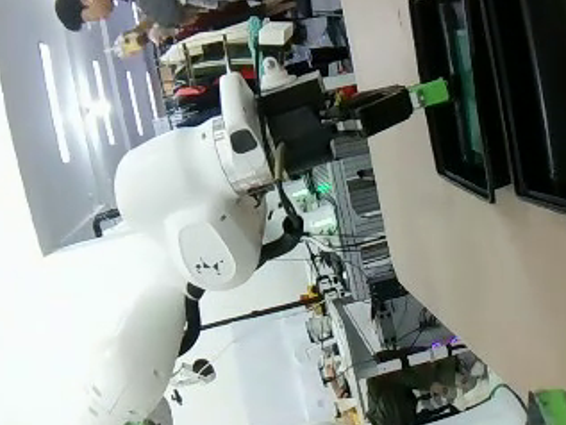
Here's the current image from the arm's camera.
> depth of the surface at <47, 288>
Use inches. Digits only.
169.3
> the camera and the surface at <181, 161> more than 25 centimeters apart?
Yes.
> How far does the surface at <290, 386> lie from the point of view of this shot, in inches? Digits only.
106.1
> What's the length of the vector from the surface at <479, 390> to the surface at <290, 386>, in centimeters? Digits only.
93.6
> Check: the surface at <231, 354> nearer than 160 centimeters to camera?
No.
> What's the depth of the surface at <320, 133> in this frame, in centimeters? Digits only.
62.2
